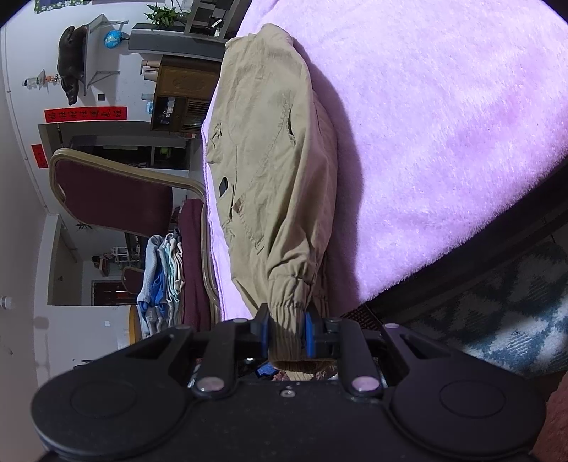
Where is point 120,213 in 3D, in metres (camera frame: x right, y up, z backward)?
(-0.577, 0.111, -0.766)

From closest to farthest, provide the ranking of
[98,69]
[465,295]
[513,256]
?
1. [513,256]
2. [465,295]
3. [98,69]

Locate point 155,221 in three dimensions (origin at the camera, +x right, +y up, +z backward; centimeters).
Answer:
(-46.3, 8.6, -82.9)

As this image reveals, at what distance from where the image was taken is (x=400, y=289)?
0.599 metres

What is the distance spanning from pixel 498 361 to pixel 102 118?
3552mm

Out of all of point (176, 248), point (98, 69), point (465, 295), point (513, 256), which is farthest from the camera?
point (98, 69)

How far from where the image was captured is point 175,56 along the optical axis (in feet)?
5.828

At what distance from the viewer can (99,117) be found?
215.9 cm

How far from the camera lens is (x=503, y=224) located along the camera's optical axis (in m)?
0.383

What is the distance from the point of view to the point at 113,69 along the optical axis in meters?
1.735

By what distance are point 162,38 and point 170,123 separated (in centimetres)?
93.1

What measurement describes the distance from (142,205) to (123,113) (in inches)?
96.45

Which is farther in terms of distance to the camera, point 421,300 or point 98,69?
point 98,69

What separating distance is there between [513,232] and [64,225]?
18.292 feet

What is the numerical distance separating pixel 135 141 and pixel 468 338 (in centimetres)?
450.4

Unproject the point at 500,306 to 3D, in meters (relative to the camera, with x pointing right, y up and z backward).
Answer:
(0.402, -0.116, -0.381)

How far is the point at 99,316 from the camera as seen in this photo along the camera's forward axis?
10.014 feet

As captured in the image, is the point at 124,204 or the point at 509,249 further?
the point at 124,204

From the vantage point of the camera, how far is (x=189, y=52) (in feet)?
5.832

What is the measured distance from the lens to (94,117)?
2.124 m

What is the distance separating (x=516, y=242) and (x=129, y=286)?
300.6 cm

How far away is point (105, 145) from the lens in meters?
3.234

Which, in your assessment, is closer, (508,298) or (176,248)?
(508,298)
